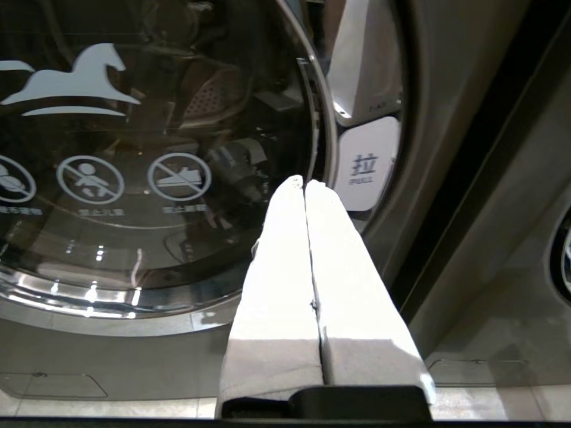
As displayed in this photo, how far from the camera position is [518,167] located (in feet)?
1.24

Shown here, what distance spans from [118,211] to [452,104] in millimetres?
300

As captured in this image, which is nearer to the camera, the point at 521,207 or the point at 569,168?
the point at 569,168

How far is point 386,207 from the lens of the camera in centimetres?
38.4

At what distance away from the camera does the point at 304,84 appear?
281 mm

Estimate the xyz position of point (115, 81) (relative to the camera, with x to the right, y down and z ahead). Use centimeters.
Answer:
(-12.1, -9.4, 27.3)

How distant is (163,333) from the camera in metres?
0.49

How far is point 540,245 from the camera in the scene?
0.43 m

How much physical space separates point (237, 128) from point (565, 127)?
0.900 ft

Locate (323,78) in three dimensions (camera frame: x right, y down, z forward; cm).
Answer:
(2.6, -9.5, 27.6)

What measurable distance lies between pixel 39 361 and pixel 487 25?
0.68 metres

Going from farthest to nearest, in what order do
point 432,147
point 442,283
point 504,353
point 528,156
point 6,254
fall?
point 504,353 → point 442,283 → point 6,254 → point 528,156 → point 432,147

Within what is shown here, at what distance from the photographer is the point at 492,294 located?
50.6 centimetres

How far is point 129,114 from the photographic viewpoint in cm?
29.1

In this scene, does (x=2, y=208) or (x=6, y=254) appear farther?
(x=6, y=254)

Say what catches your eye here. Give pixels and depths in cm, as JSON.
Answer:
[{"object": "white pull label", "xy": [366, 166], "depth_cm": 33.7}]

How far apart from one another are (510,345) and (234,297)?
0.45m

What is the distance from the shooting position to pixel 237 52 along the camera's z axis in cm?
26.2
